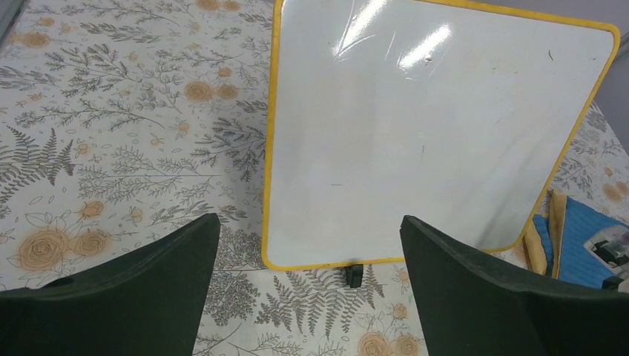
Prompt: How deep is the whiteboard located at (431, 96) relative to the fingertips, in the gripper's pointing direction?
A) 0.166m
B) 0.085m
Response: A) 0.166m

Prompt: Tell me whether the whiteboard is left or right of the end effector.
A) left
B) right
Response: B) right

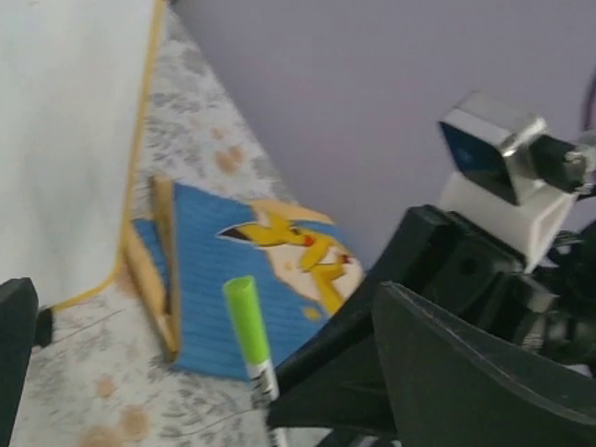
Prompt: How deep is the marker relative to the fingertips, in the gripper's pointing direction?
A) 0.042m
B) 0.021m
C) 0.085m
Response: A) 0.042m

Prompt: Tell me whether the marker is left or right of the end effector.
A) right
B) left
Response: A) right

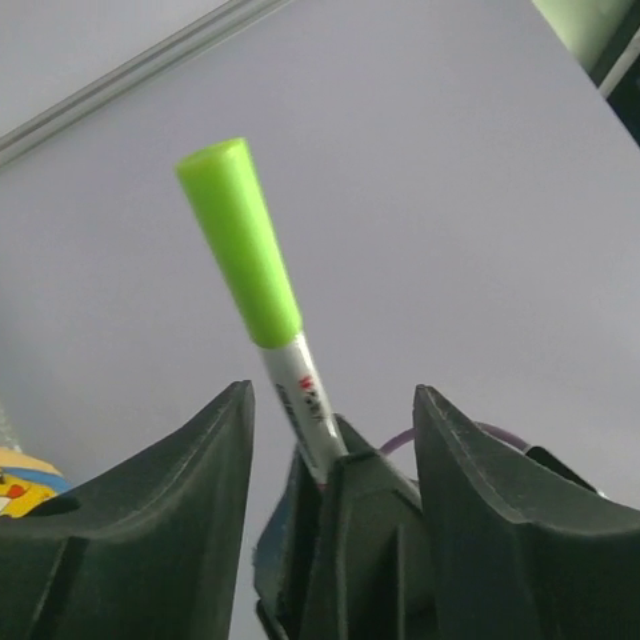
Prompt: Tell me whether the marker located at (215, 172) is left or right of the end effector.
A) left
B) right
Response: A) left

